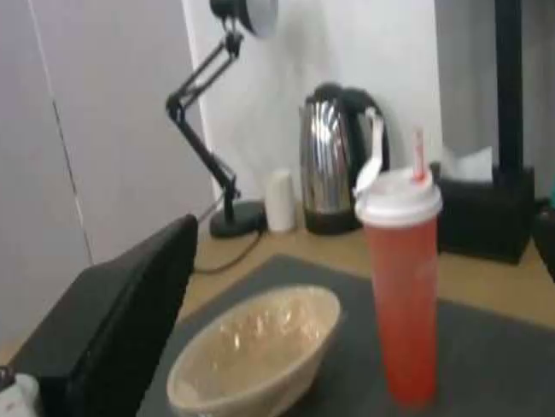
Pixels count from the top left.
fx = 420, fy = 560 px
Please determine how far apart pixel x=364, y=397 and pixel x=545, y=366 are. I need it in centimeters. ~21.6 cm
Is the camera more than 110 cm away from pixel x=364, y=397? no
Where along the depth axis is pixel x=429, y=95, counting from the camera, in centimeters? ~80.1 cm
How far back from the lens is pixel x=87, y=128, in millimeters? ~1282 mm
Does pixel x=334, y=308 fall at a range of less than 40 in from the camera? yes
